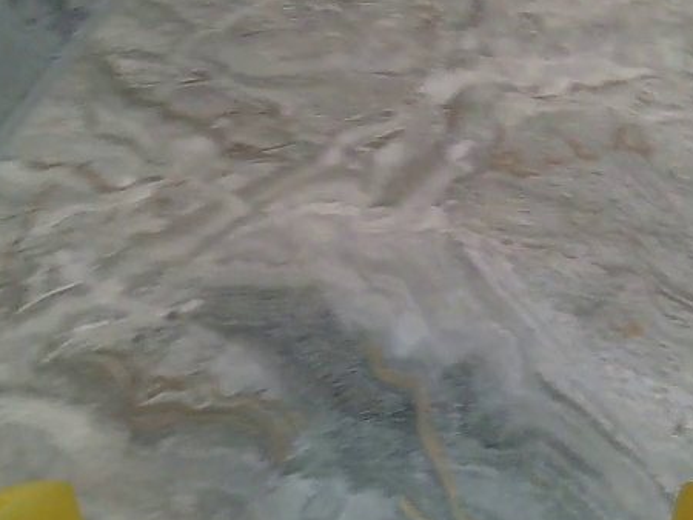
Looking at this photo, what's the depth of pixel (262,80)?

25.3 cm

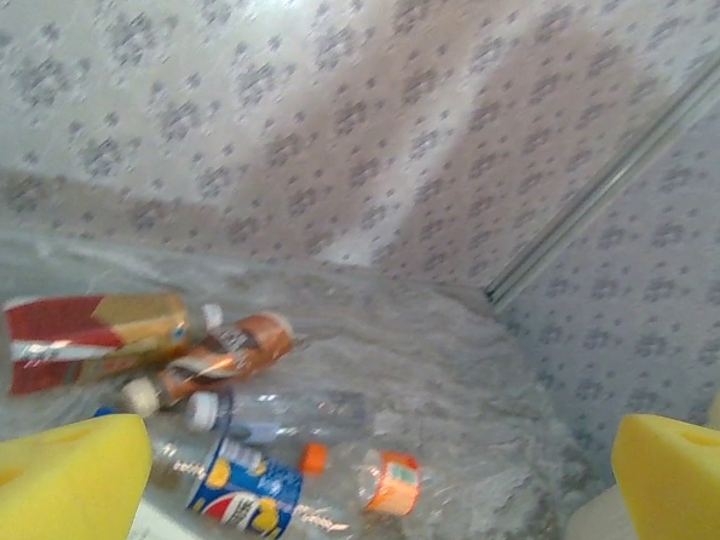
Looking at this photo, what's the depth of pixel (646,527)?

8.2 cm

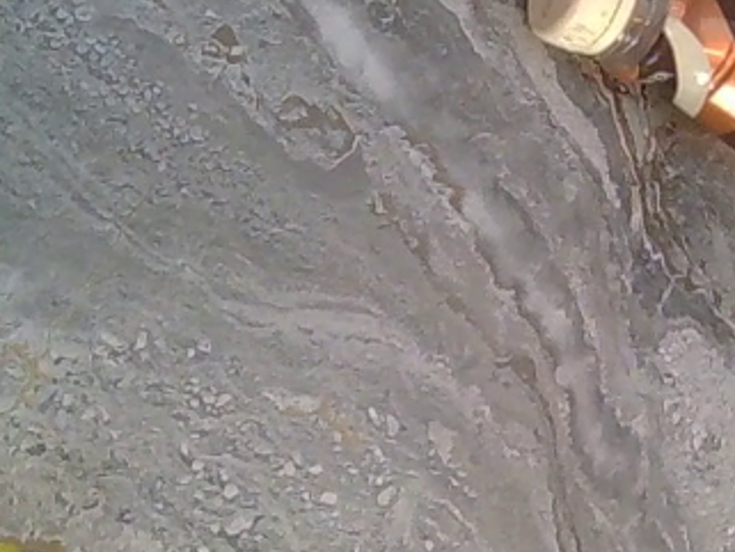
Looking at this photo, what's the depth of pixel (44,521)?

18.0 cm

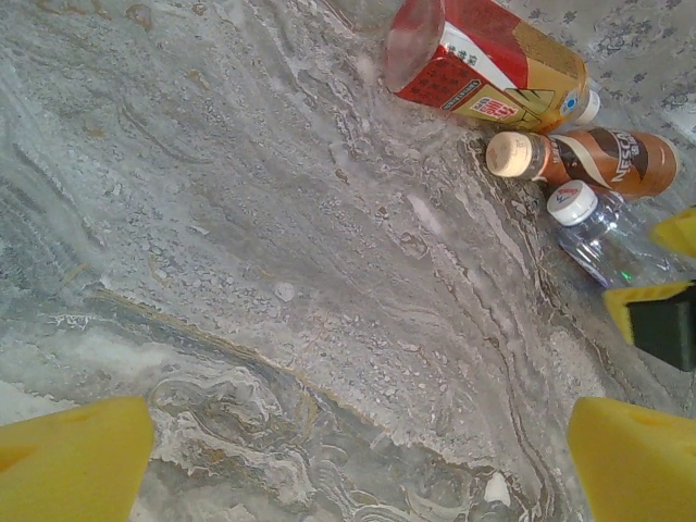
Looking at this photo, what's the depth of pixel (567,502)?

28.3 cm

